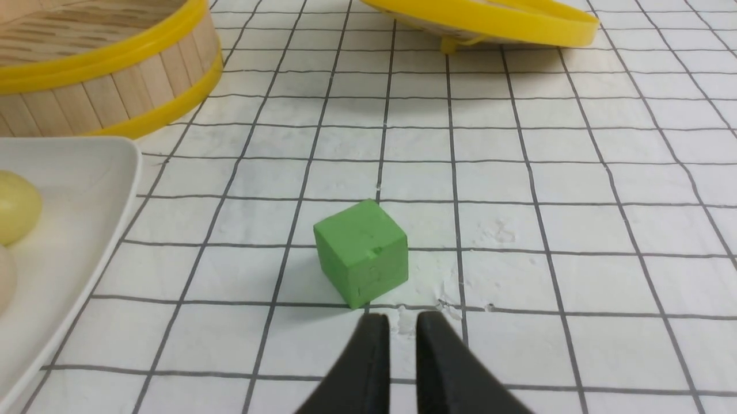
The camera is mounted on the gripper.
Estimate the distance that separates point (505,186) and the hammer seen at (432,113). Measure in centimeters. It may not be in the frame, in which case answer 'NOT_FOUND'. NOT_FOUND
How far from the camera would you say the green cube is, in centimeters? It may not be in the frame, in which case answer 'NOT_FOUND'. 23.9
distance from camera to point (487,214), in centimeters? 30.6
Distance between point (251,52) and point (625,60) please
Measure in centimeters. 31.6
